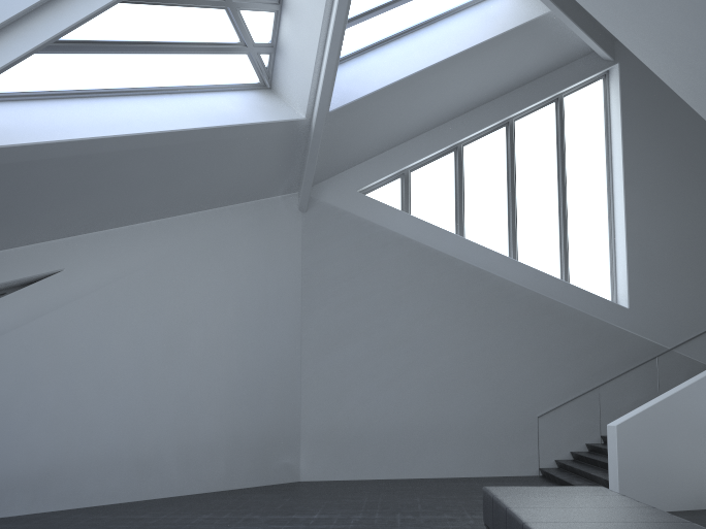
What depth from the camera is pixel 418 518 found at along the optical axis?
41.4ft

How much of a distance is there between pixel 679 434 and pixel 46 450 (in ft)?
30.9

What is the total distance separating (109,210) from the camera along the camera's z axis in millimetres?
14919

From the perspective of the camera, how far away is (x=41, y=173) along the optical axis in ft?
43.2

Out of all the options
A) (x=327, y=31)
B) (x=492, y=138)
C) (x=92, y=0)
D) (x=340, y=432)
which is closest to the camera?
(x=92, y=0)

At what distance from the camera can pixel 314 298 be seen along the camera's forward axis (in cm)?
1916

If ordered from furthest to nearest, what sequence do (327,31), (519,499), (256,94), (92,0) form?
(256,94)
(327,31)
(92,0)
(519,499)

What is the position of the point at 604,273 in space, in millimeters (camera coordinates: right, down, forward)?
(5928, 220, 21477)

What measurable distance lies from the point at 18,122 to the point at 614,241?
13963 mm

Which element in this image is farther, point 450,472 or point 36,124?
point 450,472

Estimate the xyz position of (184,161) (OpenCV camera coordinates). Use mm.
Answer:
(-2844, -1739, 15529)

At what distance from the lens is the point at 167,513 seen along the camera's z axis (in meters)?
13.4

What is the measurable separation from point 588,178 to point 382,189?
16.8 ft

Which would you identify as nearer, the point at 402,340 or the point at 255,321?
the point at 255,321

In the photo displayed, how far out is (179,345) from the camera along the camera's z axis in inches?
632

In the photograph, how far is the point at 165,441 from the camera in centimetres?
1560

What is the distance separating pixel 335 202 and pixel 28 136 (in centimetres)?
800

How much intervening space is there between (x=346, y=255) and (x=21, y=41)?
961 cm

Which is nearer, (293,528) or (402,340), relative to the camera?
(293,528)

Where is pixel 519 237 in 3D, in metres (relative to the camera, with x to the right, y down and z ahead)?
(3.86, -0.62, 21.11)

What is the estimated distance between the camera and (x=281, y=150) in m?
17.6

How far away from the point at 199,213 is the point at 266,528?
701 cm

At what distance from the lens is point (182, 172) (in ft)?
51.5
